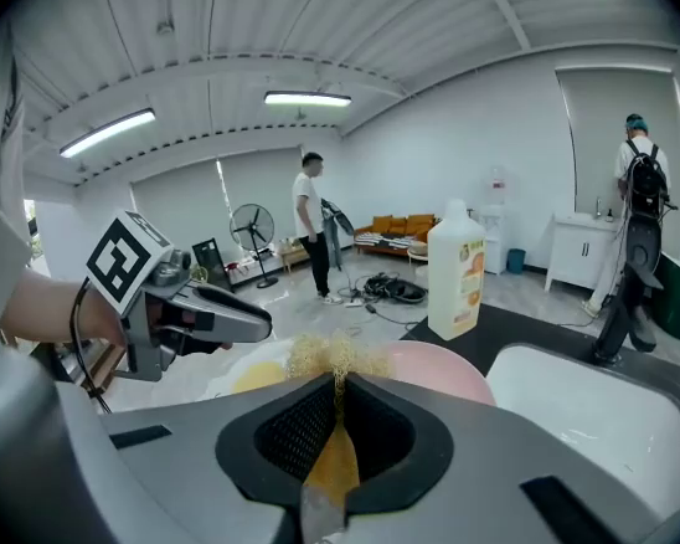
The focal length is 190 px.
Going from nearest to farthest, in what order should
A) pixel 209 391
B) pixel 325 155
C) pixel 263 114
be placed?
pixel 209 391, pixel 263 114, pixel 325 155

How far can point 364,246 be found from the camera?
3480 mm

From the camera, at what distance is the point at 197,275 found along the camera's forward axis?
263.6 centimetres

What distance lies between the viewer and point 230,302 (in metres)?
0.209

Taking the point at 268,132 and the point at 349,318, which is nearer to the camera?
the point at 349,318

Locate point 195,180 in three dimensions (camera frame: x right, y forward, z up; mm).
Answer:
(-2436, 2567, 1546)

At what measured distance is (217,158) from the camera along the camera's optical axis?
2664 mm

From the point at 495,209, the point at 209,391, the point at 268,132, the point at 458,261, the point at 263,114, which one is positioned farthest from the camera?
the point at 268,132

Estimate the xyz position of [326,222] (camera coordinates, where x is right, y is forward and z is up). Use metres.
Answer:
(-0.200, 2.799, 0.744)

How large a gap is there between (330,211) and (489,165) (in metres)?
2.296

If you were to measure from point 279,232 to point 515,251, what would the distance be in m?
3.798

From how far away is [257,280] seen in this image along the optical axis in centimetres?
329.5

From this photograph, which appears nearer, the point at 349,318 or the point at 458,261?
the point at 458,261

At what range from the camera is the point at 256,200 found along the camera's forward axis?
10.391ft

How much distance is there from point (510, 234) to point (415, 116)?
226.4 centimetres

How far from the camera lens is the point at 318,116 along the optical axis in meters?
2.837

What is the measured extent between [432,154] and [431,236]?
2997 mm

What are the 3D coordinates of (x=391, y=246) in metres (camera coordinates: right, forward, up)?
(0.817, 2.903, 0.409)

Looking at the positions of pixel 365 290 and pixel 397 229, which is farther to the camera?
pixel 397 229

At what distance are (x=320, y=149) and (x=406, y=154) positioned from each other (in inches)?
67.26

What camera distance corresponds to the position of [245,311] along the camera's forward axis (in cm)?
21.4

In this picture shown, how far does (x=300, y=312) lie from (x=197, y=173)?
115.80 inches

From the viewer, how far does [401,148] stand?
9.051 ft
